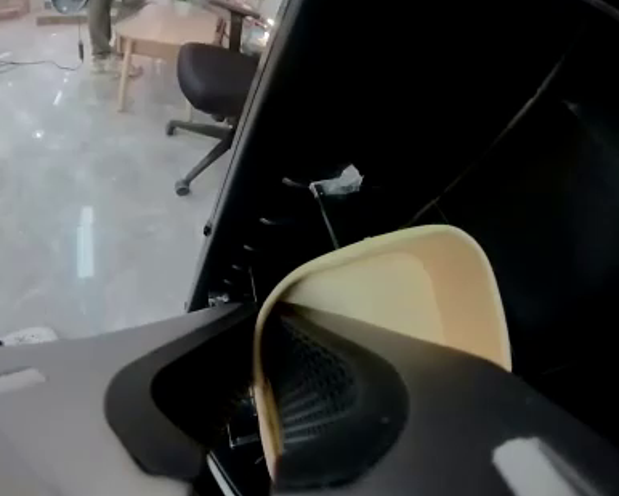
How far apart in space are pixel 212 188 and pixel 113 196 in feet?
1.363

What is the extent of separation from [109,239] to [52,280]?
9.37 inches

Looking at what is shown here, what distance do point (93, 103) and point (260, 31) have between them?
1.389m

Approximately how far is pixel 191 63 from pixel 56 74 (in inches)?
48.77

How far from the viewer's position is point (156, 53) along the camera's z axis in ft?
2.313

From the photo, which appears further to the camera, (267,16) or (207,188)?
(267,16)

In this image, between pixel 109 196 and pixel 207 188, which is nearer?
pixel 109 196

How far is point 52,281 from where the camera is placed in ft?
1.727

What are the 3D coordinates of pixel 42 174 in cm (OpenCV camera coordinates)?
(-105.1, -22.5, 58.6)

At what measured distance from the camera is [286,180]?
0.210m

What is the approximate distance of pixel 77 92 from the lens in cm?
78.2

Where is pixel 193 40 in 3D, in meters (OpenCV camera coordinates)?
(-0.516, -0.937, 0.766)

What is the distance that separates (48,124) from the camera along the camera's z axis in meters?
0.648

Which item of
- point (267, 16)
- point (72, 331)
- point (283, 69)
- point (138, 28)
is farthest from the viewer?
point (267, 16)

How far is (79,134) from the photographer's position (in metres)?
0.724

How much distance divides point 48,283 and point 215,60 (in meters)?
0.979

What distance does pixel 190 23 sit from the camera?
860mm

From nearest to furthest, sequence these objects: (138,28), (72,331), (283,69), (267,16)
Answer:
1. (283,69)
2. (72,331)
3. (138,28)
4. (267,16)

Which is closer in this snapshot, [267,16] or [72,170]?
[72,170]

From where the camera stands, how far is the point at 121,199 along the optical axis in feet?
2.455

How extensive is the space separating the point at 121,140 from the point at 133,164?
177 millimetres

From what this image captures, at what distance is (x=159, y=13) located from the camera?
79.8 cm

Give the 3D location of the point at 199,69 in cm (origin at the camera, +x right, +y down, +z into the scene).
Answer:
(-34.4, -56.3, 58.6)
